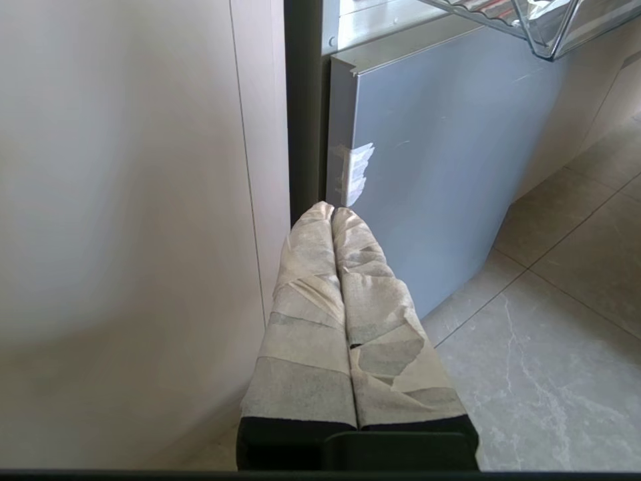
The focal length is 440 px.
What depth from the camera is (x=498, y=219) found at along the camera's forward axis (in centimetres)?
113.4

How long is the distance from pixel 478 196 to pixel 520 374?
48.1 centimetres

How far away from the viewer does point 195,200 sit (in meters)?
0.527

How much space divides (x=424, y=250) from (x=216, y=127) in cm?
55.2

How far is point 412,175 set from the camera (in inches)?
27.48

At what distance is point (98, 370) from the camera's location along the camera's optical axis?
0.568m

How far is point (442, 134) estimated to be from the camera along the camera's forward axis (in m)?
0.694

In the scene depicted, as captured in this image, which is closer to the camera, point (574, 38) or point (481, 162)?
point (574, 38)

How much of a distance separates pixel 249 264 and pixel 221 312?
0.091m

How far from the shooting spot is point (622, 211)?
1.555 m

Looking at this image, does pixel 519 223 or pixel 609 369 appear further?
pixel 519 223

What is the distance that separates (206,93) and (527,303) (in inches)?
43.76

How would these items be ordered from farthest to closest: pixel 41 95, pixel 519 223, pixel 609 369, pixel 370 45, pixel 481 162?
pixel 519 223
pixel 609 369
pixel 481 162
pixel 370 45
pixel 41 95

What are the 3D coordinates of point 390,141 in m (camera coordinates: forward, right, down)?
(0.600, 0.091, -0.133)

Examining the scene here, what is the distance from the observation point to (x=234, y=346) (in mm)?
776

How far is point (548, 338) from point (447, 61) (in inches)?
34.77

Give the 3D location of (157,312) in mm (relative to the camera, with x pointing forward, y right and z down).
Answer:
(586, -222, 98)

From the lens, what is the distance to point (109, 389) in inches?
23.77

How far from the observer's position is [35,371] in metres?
0.496

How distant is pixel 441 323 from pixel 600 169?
1004mm

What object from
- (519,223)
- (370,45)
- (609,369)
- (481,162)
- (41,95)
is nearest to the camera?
(41,95)

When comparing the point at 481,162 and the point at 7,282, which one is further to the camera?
the point at 481,162

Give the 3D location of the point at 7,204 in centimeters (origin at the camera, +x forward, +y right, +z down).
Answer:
(37.4, -27.8, -3.2)
